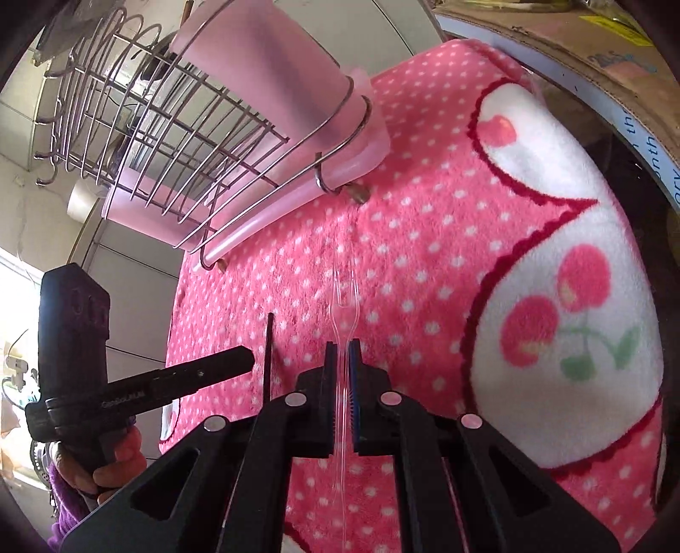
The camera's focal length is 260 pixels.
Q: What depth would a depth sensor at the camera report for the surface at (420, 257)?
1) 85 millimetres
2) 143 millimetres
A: 2
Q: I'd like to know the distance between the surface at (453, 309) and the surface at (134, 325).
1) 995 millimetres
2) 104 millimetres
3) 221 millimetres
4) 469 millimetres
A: 1
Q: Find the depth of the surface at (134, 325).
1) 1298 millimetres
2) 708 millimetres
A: 2
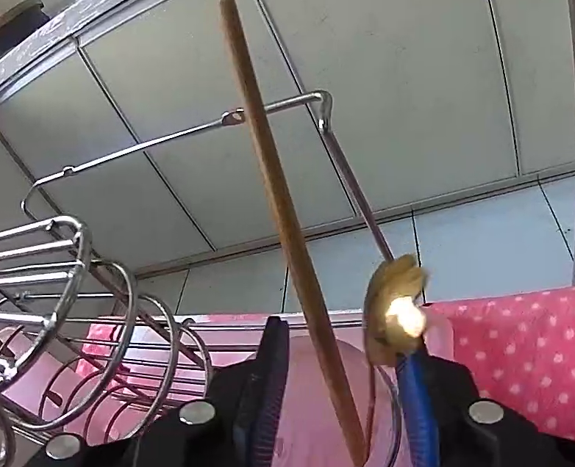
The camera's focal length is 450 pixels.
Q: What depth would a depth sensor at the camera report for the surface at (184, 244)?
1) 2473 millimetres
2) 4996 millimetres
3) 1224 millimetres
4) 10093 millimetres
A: 3
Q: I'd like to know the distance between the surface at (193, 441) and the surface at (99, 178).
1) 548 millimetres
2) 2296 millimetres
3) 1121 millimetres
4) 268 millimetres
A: 3
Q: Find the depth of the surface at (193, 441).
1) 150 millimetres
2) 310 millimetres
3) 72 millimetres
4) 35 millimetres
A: 3
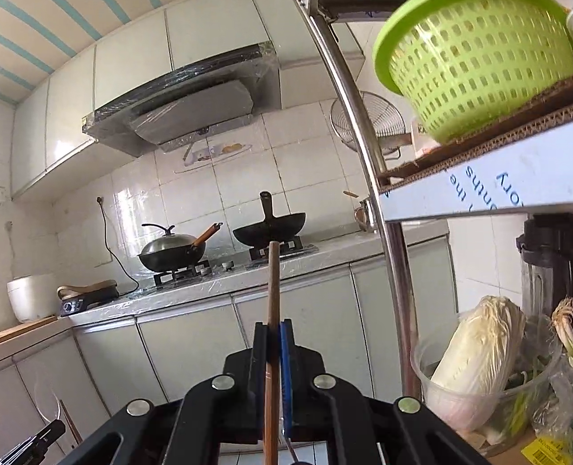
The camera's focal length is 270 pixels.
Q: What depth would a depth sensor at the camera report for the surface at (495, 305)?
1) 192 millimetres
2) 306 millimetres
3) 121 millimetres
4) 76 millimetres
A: 2
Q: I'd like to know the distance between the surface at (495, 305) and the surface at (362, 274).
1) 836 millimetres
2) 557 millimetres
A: 2
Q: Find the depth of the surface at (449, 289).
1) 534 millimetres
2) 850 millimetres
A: 2
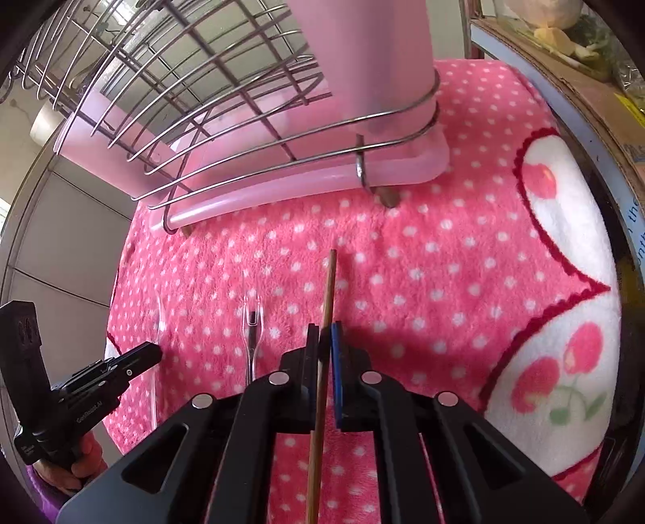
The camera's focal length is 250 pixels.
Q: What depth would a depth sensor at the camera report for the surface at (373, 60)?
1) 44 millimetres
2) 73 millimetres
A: 2
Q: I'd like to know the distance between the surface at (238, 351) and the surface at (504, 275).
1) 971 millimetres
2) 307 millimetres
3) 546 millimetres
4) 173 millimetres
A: 4
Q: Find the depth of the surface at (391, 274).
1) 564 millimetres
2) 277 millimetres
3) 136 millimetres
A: 3
